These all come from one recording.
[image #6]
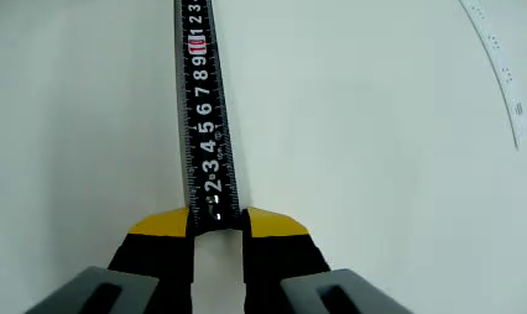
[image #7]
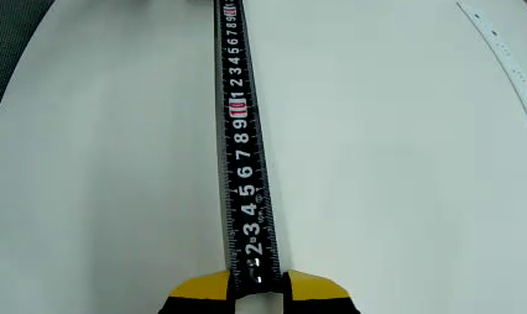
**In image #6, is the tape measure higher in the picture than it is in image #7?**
yes

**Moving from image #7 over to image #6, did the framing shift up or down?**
down

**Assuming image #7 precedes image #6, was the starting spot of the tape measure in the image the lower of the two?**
yes

